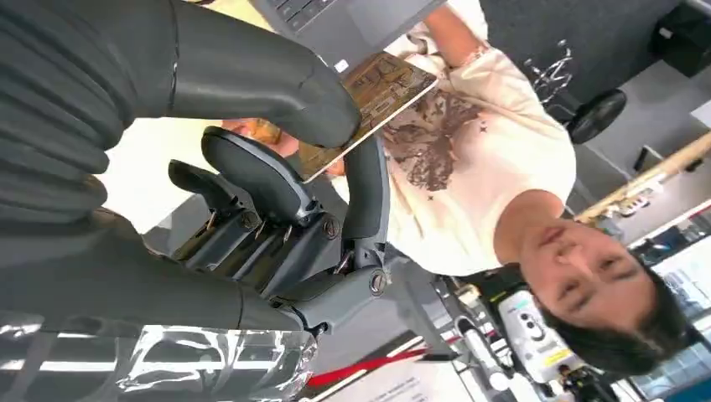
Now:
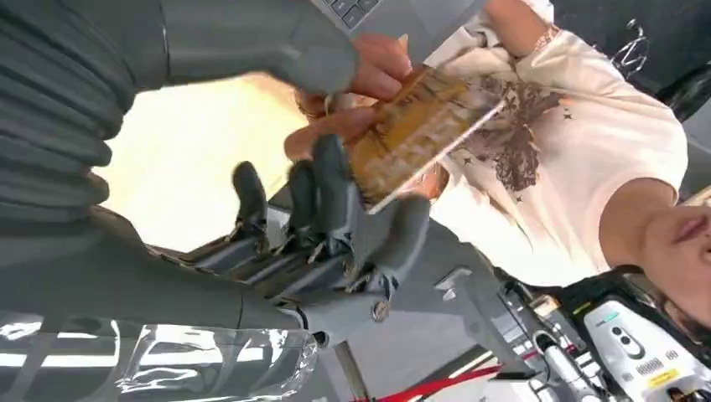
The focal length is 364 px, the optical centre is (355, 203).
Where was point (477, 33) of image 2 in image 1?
[419, 40]
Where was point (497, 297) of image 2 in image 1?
[430, 285]
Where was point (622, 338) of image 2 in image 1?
[528, 323]
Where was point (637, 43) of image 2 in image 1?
[565, 62]
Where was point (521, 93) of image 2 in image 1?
[448, 100]
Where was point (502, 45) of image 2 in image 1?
[440, 54]
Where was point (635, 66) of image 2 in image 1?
[562, 82]
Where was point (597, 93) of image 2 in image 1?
[511, 109]
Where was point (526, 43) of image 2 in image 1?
[459, 55]
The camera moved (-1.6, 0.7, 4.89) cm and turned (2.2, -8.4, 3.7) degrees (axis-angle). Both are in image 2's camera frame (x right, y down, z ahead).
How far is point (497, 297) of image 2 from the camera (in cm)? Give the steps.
In image 1: (430, 285)
Lens distortion: small
Without the rotation = (430, 285) rotated by (-2.2, 8.4, -3.7) degrees = (495, 297)
Parallax in x = 495 − 497 = -2 px, too small to triangulate
Depth by eye ≈ 463.8 cm
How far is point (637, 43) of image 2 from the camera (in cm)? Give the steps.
In image 1: (565, 62)
Lens distortion: small
Without the rotation = (565, 62) rotated by (-2.2, 8.4, -3.7) degrees = (629, 48)
Parallax in x = 629 − 637 = -8 px, too small to triangulate
Depth by eye ≈ 196.6 cm
